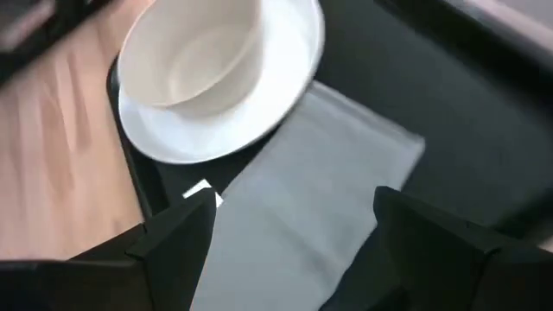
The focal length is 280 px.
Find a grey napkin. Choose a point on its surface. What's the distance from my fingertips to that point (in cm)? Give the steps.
Where the fingertips would meet: pixel (301, 202), depth ≈ 10.9 cm
Grey napkin: pixel (296, 221), depth ≈ 25.2 cm
Forward = object depth - fingertip depth = 25.2 - 10.9 = 14.3 cm
Right of the fingertips ≈ 1.0 cm
Down from the fingertips ≈ 4.2 cm
Straight-line distance = √(forward² + right² + down²) = √(14.3² + 1.0² + 4.2²) = 14.9 cm
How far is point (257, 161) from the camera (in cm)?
28.2
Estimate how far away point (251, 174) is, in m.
0.280
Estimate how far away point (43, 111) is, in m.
0.460
